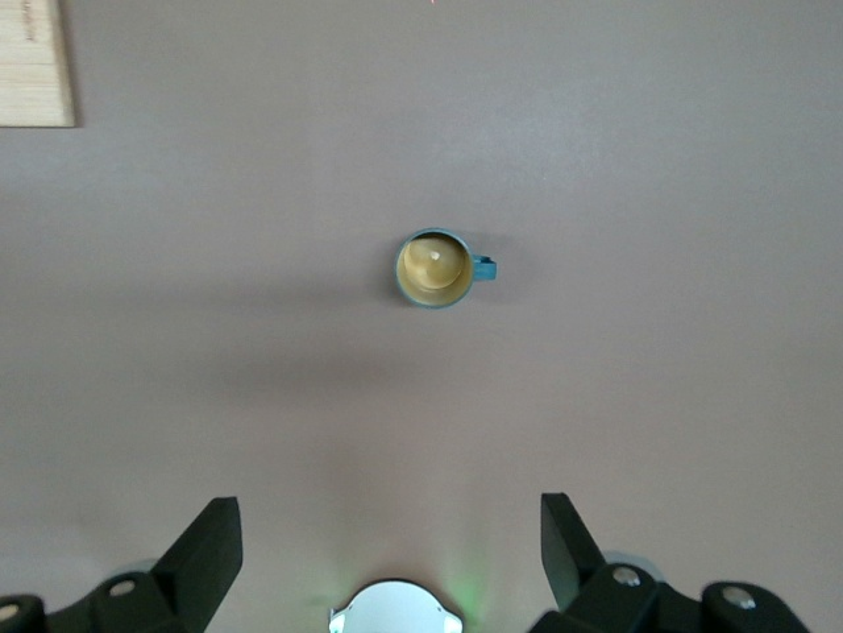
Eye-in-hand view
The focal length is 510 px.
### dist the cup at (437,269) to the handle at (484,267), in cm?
About 5.9 centimetres.

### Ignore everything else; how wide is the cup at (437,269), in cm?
About 9.2 centimetres.

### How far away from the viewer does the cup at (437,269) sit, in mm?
About 613 millimetres.

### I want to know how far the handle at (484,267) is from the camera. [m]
About 0.587 metres.

